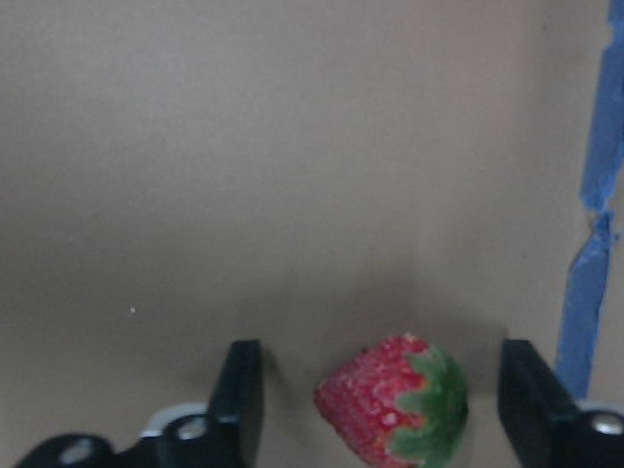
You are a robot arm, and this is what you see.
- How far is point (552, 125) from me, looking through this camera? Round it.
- roughly 5 inches
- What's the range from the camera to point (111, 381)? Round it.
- roughly 6 inches
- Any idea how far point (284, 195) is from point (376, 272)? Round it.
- roughly 1 inch
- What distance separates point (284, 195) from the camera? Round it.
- roughly 5 inches
